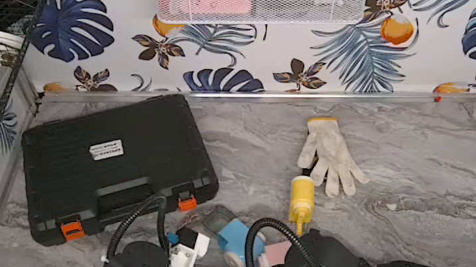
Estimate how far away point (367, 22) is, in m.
1.108
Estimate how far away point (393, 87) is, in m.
1.277
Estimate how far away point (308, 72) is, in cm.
123.3
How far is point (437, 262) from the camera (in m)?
0.967
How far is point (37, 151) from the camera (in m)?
1.052
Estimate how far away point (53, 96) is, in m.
1.287
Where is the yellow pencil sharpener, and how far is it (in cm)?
(302, 206), 95.8 cm
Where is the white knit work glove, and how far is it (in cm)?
(335, 163), 108.2 cm
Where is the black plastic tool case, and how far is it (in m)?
(86, 170), 1.015 m
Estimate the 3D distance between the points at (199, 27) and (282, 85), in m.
0.267
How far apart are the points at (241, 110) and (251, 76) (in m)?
0.094
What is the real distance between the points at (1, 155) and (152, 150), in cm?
38.4
